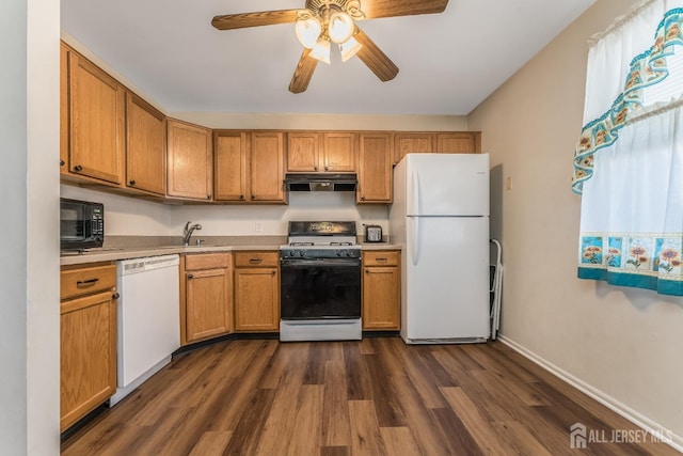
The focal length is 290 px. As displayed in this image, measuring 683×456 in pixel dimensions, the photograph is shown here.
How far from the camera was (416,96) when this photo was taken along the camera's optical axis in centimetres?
290

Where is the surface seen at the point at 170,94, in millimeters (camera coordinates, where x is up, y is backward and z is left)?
(1332, -2859, 1711)

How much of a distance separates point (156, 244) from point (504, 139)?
363 cm

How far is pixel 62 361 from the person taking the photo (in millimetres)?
1363

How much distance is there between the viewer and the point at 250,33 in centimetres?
198

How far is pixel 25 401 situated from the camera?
75cm

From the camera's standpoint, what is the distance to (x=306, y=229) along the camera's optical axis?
3295 mm

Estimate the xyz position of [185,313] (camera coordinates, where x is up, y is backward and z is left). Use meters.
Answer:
(-0.73, -2.45, 1.34)

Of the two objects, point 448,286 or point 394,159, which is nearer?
point 448,286

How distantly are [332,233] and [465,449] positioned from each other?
2.29 metres

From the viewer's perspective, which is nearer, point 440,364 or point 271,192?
point 440,364

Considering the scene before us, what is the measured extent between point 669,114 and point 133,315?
121 inches

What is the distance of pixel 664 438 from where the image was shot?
1346 mm

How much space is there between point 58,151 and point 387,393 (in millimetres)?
1926

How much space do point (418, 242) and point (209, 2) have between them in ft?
7.41

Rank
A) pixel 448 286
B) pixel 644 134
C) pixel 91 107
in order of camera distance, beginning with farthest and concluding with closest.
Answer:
pixel 448 286 > pixel 91 107 > pixel 644 134

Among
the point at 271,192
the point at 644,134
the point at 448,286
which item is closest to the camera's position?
the point at 644,134

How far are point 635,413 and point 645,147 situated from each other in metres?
1.35

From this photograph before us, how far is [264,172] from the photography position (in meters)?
3.10

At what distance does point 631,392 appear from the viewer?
150 cm

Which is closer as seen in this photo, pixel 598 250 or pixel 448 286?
pixel 598 250

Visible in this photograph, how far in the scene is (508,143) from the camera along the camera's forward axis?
8.51 feet

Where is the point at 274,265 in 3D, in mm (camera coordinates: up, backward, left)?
(-365, -2795, 651)
